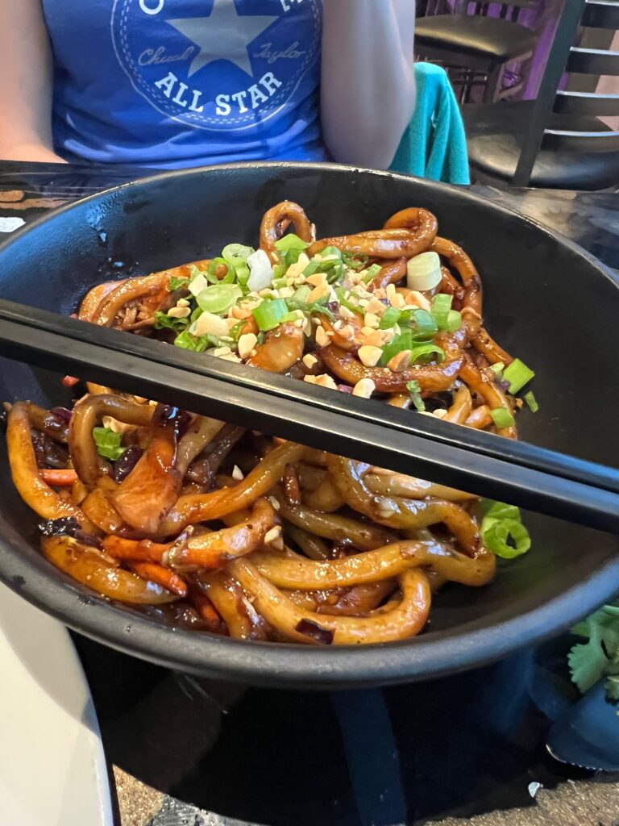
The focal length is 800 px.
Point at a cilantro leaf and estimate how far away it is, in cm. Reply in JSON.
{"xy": [587, 661], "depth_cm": 24.8}
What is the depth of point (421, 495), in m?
0.245
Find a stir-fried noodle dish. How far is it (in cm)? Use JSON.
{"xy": [269, 490], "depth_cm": 24.9}
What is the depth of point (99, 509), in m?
0.243
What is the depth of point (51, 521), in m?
0.239
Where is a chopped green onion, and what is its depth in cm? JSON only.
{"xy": [504, 529], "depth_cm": 25.3}
